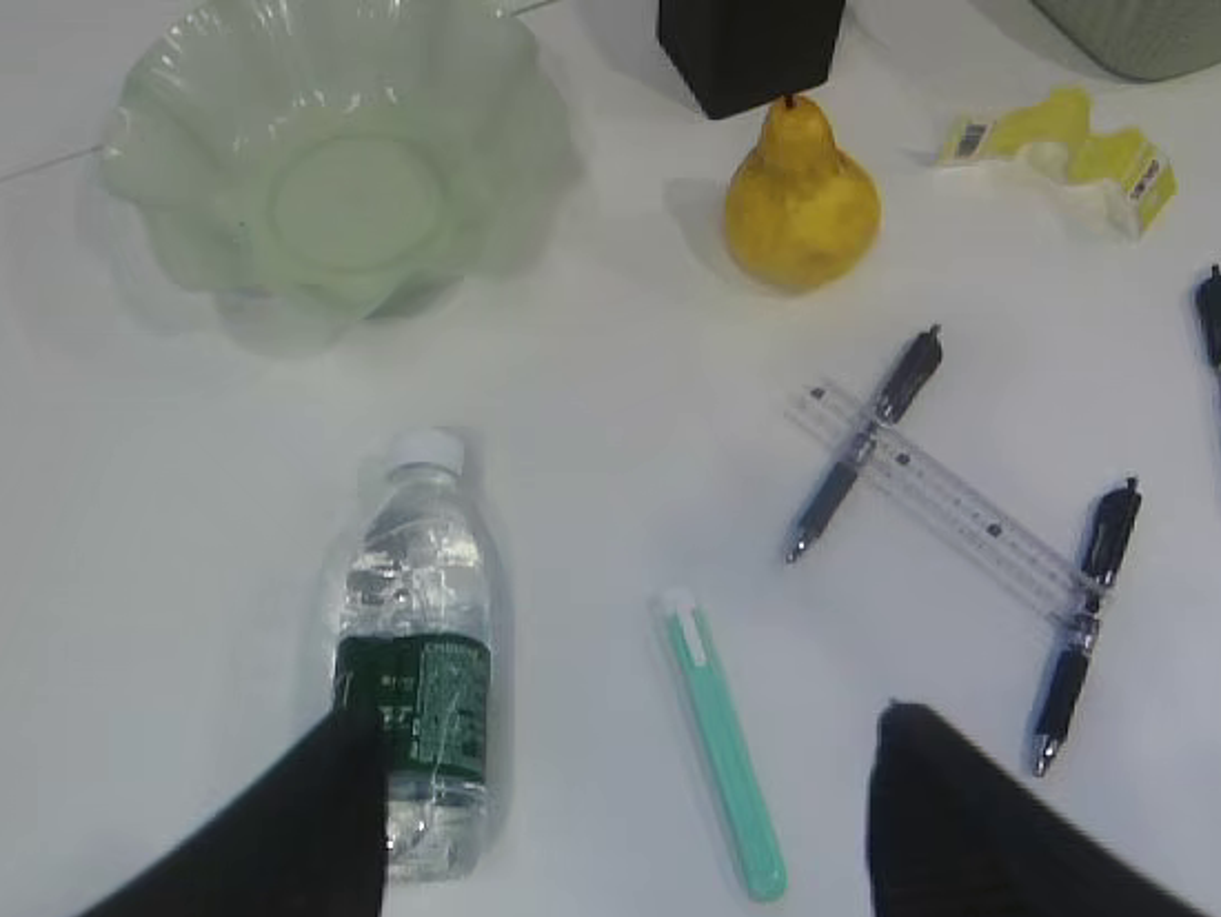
Would a finger opening of 4 centimeters be wide enough for the pear? Answer yes or no.
no
right or left: where does the pear have to go to get to the bottle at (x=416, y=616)?
left
To land on the bottle, should the pear move up or down on screen?
down
